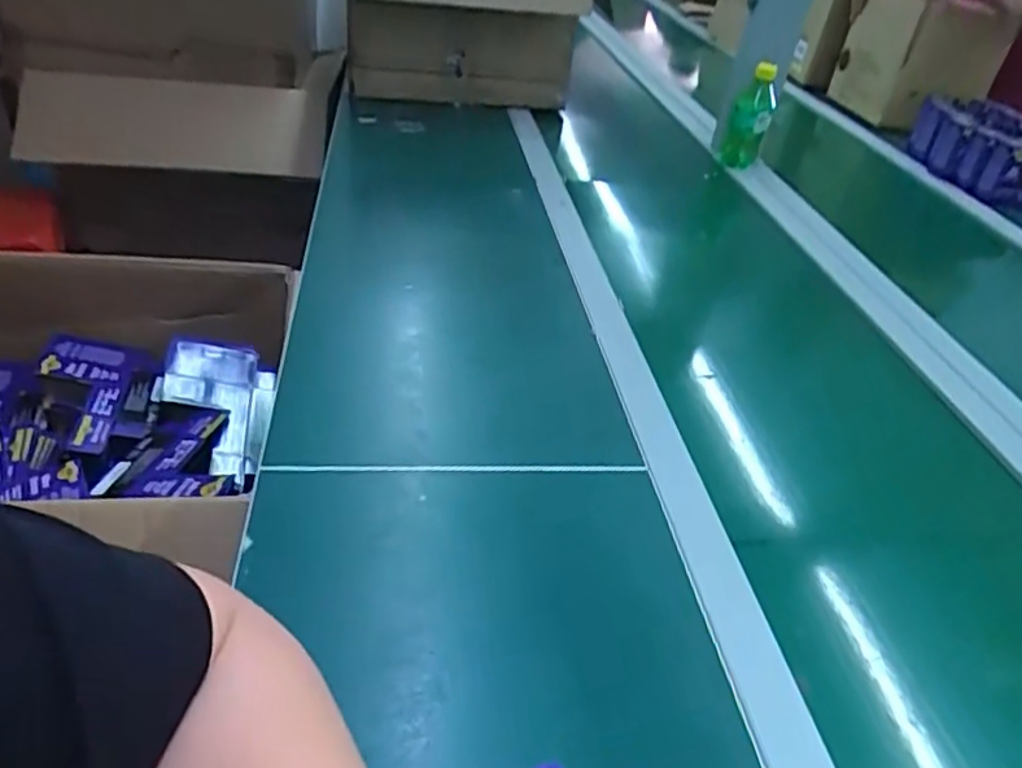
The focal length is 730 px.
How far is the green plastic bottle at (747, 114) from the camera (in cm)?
115.1
